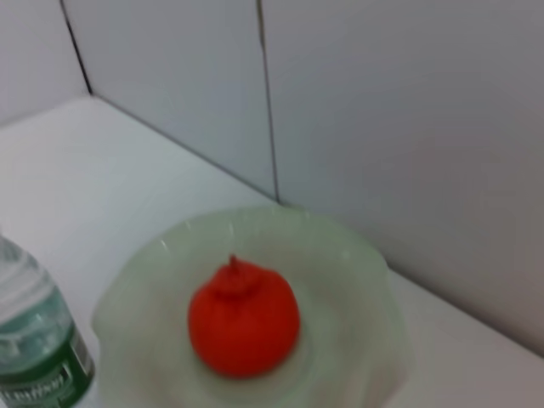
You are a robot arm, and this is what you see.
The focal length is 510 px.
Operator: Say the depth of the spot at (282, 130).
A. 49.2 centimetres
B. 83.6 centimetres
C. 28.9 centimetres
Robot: A
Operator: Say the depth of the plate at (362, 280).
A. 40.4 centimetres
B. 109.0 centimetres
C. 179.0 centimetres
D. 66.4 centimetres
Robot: A
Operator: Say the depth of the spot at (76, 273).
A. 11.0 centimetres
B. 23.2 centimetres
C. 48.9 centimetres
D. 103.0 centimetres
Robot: C
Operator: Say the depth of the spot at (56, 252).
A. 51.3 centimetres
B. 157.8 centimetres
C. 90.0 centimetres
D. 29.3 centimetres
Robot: A
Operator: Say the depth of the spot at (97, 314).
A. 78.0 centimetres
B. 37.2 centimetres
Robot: B
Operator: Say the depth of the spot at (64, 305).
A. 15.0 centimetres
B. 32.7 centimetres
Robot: B
